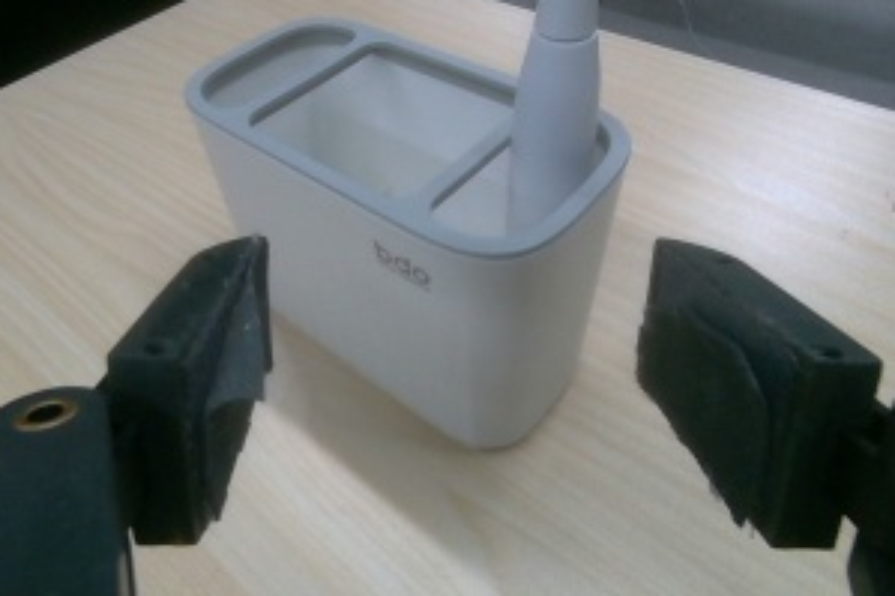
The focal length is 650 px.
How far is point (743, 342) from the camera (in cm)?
7.6
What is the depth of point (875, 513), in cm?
6.4
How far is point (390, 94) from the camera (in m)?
0.262
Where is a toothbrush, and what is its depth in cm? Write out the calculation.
Pixel: (558, 82)
Opposite edges: (527, 51), (595, 56)
Size in the image = sqrt((595 - 527)^2 + (56 - 51)^2) = 68 px
Real size ≈ 1.7 cm
Depth = focal length * real size / size in the image = 650 * 1.7 / 68 = 16.2 cm
